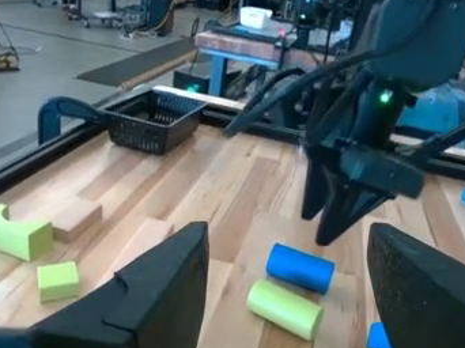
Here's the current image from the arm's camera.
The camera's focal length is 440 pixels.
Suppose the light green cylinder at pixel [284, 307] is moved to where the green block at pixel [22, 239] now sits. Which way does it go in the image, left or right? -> left
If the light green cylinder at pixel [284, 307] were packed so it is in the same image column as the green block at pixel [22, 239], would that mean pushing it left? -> yes
